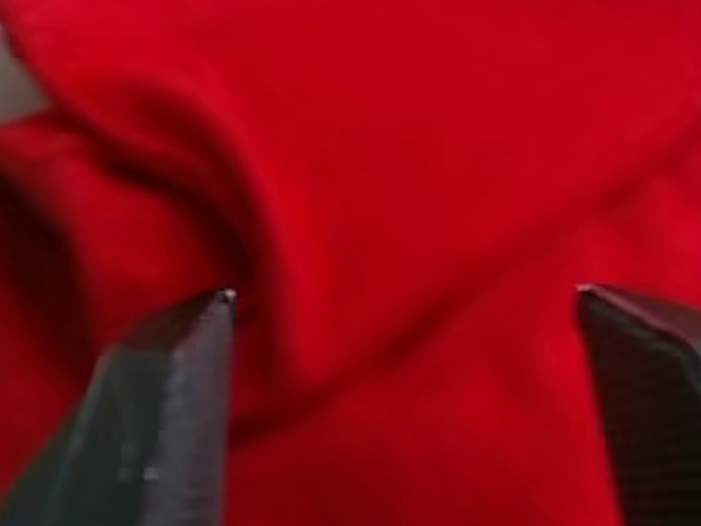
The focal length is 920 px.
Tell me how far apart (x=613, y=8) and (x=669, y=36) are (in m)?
0.011

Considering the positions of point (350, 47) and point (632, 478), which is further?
point (350, 47)

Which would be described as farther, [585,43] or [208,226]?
[585,43]

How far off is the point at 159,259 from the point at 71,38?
3.0cm

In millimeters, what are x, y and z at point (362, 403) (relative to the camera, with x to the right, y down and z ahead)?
(1, 16, 108)

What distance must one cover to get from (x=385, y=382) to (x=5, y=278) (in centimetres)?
4.6

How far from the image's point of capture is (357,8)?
140mm

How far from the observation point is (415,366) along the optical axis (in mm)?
113

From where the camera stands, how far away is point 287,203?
0.365 feet

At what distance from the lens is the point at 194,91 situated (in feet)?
0.360

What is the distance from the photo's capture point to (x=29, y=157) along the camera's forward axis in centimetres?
10.2

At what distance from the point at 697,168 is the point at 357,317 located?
83 millimetres

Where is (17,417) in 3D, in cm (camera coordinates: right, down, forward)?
(-3.6, 1.7, 9.8)

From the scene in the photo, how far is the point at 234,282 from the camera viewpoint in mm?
109

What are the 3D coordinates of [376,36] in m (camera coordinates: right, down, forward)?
(0.004, -0.034, 0.138)

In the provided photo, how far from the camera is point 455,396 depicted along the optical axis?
0.110 m

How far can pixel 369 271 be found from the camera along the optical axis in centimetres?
11.2

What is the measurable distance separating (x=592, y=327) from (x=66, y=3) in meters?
0.074

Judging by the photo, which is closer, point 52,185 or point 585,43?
point 52,185

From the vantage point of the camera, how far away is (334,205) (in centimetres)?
11.5

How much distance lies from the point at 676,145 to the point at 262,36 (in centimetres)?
7.6
